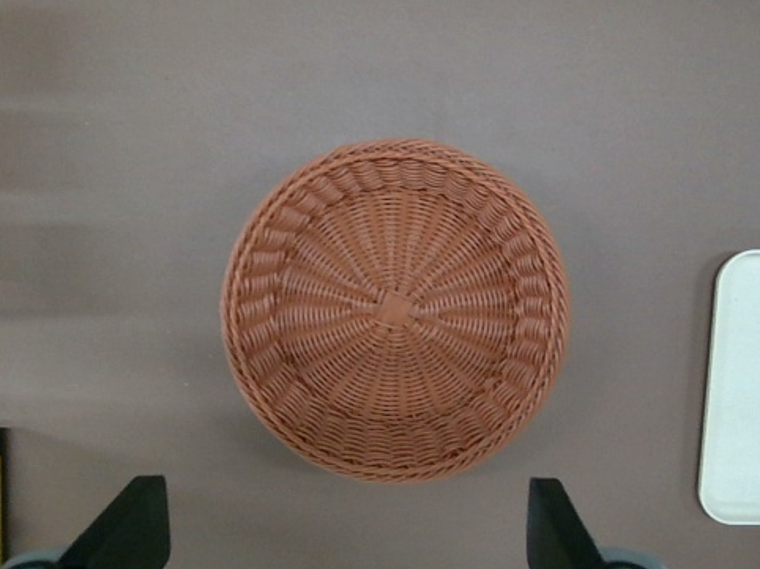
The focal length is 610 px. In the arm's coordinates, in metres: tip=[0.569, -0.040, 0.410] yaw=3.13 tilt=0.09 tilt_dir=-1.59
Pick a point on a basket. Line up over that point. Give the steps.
Basket: pixel (396, 308)
Where the gripper would land: (382, 316)
Error right in the picture ≈ 0.013 m
Error up in the picture ≈ 0.007 m
Picture right, in the arm's axes = (cos(yaw), sin(yaw)) = (cos(3.13), sin(3.13)) = (-1.000, 0.012)
Picture up, in the arm's axes = (-sin(yaw), cos(yaw)) = (-0.012, -1.000)
Move = error right · picture right + error up · picture up = 0.013 · (-1.000, 0.012) + 0.007 · (-0.012, -1.000) = (-0.013, -0.007) m
Goal = tip + move = (0.569, -0.040) + (-0.013, -0.007) = (0.556, -0.047) m
Distance to move = √((-0.013)² + (-0.007)²) = 0.015 m
Lined up already (within 0.02 m)? 0.015 < 0.02, so yes
